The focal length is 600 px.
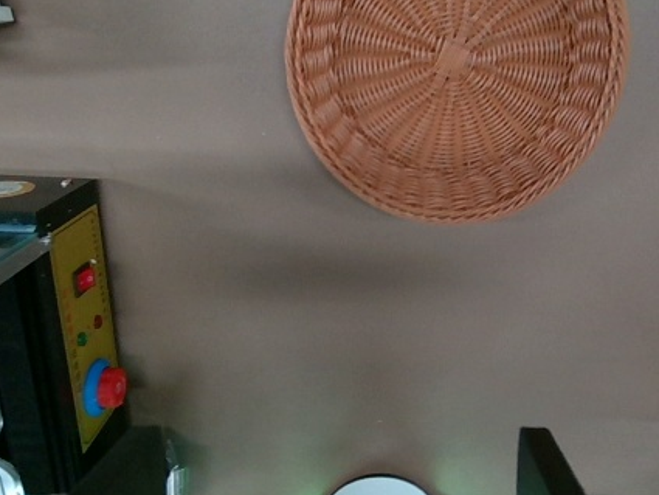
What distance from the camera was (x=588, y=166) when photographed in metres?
0.58

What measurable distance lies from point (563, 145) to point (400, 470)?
0.44 metres

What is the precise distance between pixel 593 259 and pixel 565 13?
0.25m

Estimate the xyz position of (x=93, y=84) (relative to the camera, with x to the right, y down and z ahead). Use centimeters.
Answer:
(-22.4, -15.6, 59.8)

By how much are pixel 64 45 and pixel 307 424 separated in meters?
0.47

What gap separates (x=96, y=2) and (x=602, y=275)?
0.57 m

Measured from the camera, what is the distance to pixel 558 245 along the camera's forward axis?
61.4 cm

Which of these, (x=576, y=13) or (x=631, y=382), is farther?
(x=631, y=382)

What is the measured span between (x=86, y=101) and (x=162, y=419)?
1.209 ft

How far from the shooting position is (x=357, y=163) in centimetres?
56.5

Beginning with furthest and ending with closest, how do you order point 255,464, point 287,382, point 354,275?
point 255,464, point 287,382, point 354,275

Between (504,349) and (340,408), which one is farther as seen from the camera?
(340,408)

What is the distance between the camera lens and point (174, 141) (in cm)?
61.1

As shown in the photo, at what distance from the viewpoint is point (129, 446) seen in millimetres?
140

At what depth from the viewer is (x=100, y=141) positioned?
2.025ft

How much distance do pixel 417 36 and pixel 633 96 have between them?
8.60 inches

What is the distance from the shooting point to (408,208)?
0.56 m

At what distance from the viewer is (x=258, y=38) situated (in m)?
0.57

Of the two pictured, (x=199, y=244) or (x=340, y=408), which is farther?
(x=340, y=408)

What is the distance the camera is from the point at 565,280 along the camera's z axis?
62.7 cm

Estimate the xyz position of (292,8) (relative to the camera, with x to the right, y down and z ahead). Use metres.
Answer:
(-0.030, -0.200, 0.506)

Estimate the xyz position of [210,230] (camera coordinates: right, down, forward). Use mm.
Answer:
(-122, -18, 641)

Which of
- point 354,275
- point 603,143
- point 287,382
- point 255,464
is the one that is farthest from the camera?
point 255,464
